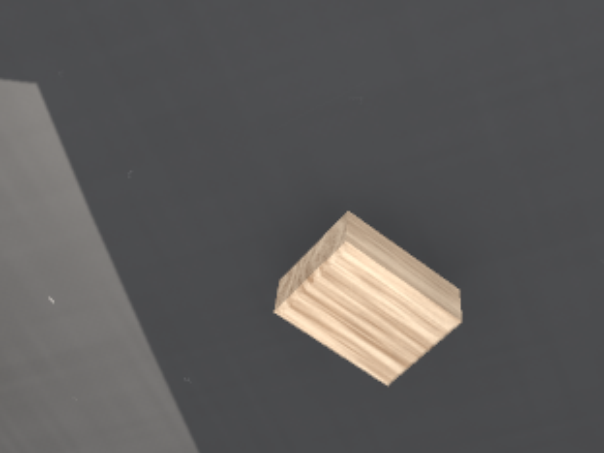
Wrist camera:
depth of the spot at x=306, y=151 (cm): 25.1
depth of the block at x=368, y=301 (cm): 25.4
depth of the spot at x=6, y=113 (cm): 25.2
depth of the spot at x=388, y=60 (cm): 23.5
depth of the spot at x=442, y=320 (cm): 25.5
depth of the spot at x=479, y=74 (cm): 23.5
